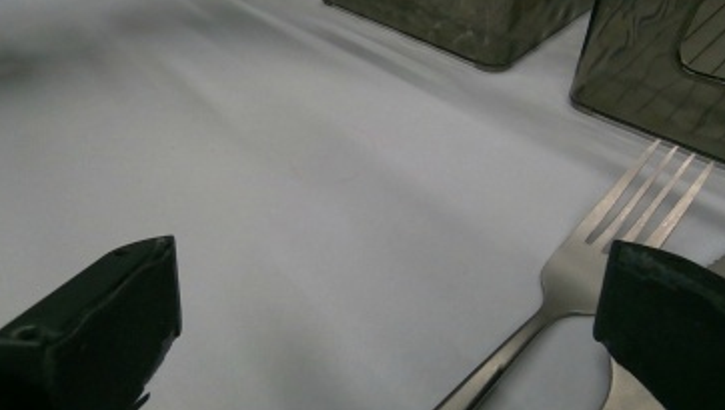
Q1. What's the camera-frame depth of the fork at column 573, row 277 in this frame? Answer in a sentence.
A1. The fork at column 573, row 277 has a depth from the camera of 14.3 cm.

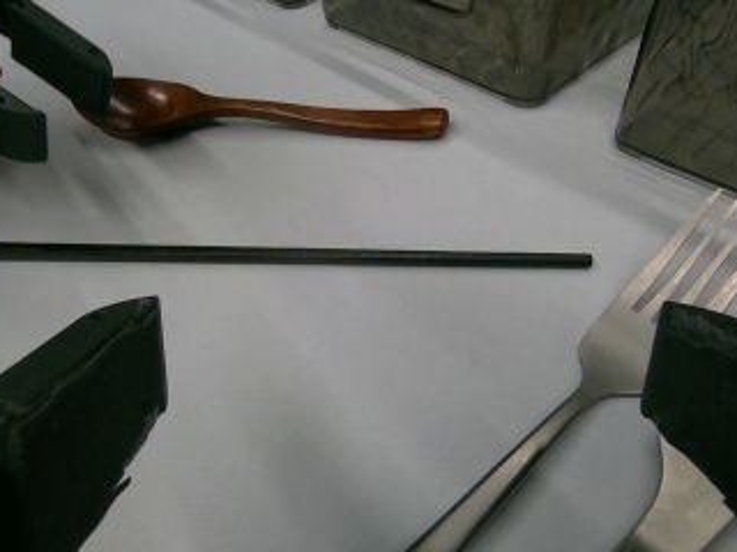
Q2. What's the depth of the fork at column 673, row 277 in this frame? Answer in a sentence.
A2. The fork at column 673, row 277 has a depth from the camera of 15.2 cm.

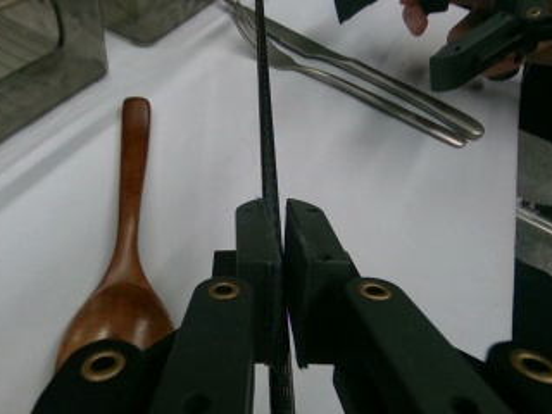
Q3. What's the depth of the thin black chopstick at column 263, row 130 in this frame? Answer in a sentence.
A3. The thin black chopstick at column 263, row 130 has a depth from the camera of 12.5 cm.

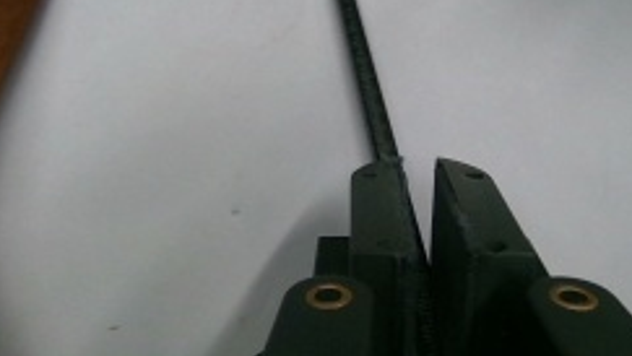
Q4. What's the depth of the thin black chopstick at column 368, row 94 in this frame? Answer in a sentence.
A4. The thin black chopstick at column 368, row 94 has a depth from the camera of 13.1 cm.

